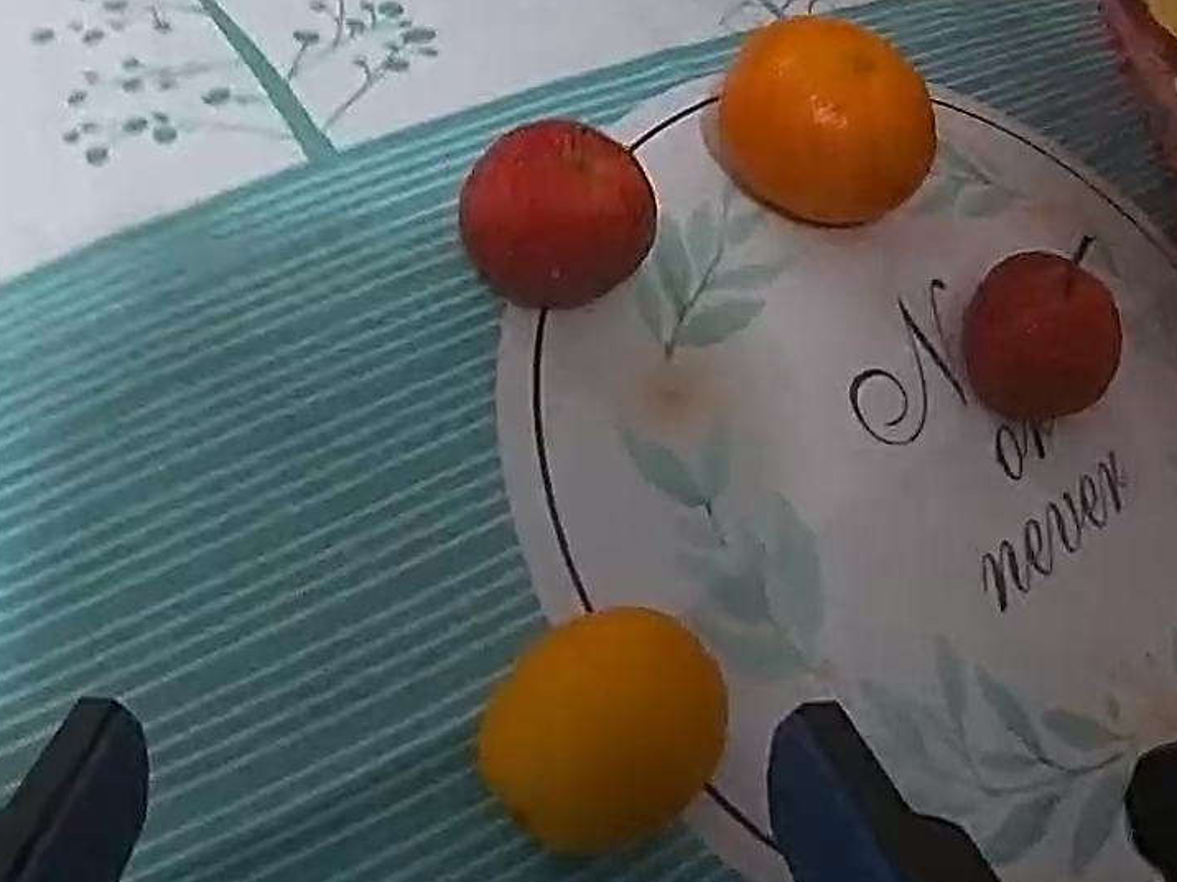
> Going straight to the orange at (827, 119) from the yellow-orange fruit at (601, 728), does the wrist move toward the image's left or right side?
right
> Panning a tight window horizontally from the yellow-orange fruit at (601, 728) toward the orange at (827, 119): is that a pan to the right or left?
right
